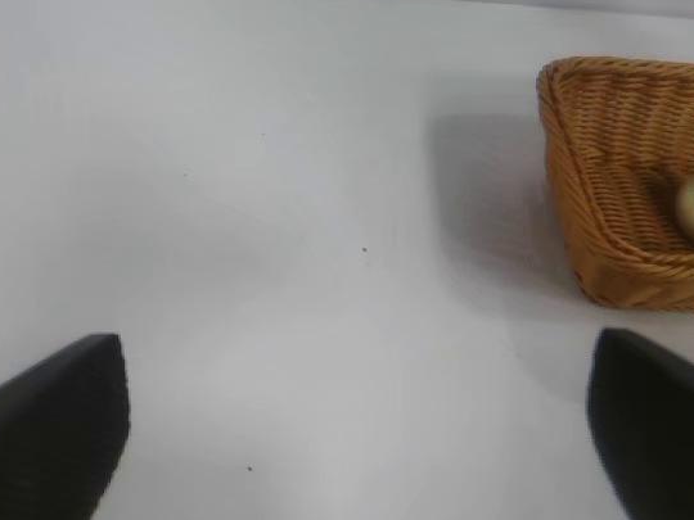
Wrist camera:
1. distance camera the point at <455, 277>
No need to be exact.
Around 46 centimetres.
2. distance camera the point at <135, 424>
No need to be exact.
Around 38 centimetres.
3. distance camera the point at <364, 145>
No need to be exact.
Around 54 centimetres.
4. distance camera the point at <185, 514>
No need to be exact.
Around 35 centimetres.
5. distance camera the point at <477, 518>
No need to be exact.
Around 36 centimetres.
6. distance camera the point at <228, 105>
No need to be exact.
Around 56 centimetres.
